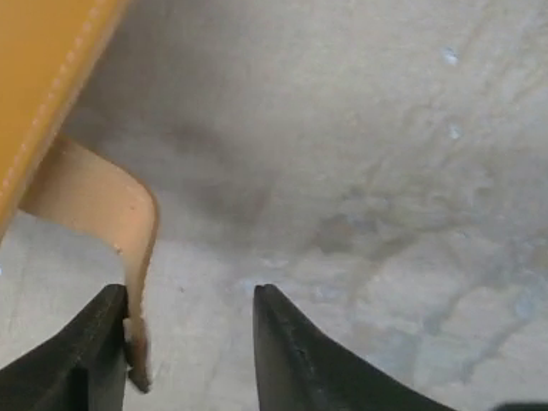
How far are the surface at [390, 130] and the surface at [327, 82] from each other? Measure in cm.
distance from the surface at [390, 130] to the surface at [327, 82] is roughly 2.1cm

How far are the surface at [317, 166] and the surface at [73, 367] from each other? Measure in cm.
distance from the surface at [317, 166] to the surface at [73, 367] is roughly 9.9cm

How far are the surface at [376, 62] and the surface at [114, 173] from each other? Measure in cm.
distance from the surface at [376, 62] to the surface at [114, 173] is roughly 7.1cm

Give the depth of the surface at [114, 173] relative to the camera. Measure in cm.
Looking through the camera, the surface at [114, 173] is about 14.4cm away.

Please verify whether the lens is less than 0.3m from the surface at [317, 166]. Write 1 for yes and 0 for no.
1

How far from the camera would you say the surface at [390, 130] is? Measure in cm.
The surface at [390, 130] appears at a camera distance of 16.8cm.

